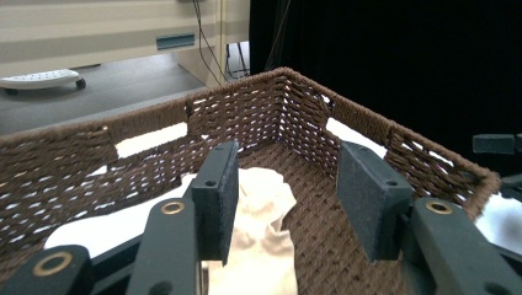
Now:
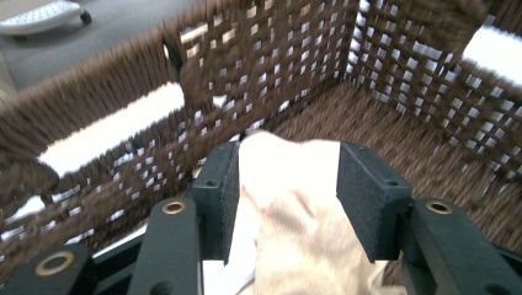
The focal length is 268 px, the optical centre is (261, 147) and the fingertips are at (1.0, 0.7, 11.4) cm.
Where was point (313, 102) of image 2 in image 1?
[257, 151]
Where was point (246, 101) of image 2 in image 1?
[218, 140]
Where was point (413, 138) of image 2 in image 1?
[310, 174]
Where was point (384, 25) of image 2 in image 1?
[294, 112]
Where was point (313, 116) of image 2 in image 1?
[256, 157]
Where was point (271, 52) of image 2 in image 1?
[234, 117]
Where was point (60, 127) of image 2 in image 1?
[132, 131]
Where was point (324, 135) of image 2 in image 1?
[262, 167]
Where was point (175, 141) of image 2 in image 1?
[177, 153]
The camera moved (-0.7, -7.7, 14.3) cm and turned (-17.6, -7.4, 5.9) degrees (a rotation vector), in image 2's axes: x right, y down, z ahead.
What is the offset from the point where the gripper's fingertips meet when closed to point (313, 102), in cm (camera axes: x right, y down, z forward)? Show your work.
Same point in image 1: (257, 151)
Lens distortion: small
Without the rotation = (257, 151) rotated by (17.6, 7.4, -5.9) degrees = (289, 65)
Shift in y = 65 − 102 = -37 px
Pixels from centre = 65 − 147 = -82 px
Depth = (focal length × move down − pixels from centre × move ahead) / shift = (268 × (-7.7) − (-82) × 14.3) / (-37) = (-2063.6 − (-1172.6)) / (-37) = -891 / (-37) = 24.1 cm
Right of the camera = (x − centre x) × depth / focal length = (313 − 261) × 24.1 / 268 = 4.7 cm
Down from the camera = (y − centre y) × depth / focal length = (102 − 147) × 24.1 / 268 = -4.0 cm
From the fingertips = (right, down, depth) − fingertips = (4.7, -4.0, 24.1) − (1.0, 0.7, 11.4) = (3.7, -4.7, 12.7) cm
Is that point where the fingertips would close? no
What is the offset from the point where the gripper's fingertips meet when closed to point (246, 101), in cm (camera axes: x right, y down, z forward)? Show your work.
Same point in image 1: (218, 140)
Lens distortion: small
Without the rotation = (218, 140) rotated by (17.6, 7.4, -5.9) degrees = (247, 58)
Shift in y = 58 − 101 = -43 px
Pixels from centre = 58 − 147 = -89 px
Depth = (focal length × move down − pixels from centre × move ahead) / shift = (268 × (-7.7) − (-89) × 14.3) / (-43) = (-2063.6 − (-1272.7)) / (-43) = -790.9 / (-43) = 18.4 cm
Right of the camera = (x − centre x) × depth / focal length = (246 − 261) × 18.4 / 268 = -1.0 cm
Down from the camera = (y − centre y) × depth / focal length = (101 − 147) × 18.4 / 268 = -3.2 cm
From the fingertips = (right, down, depth) − fingertips = (-1.0, -3.2, 18.4) − (1.0, 0.7, 11.4) = (-2.0, -3.9, 7.0) cm
Is that point where the fingertips would close? no
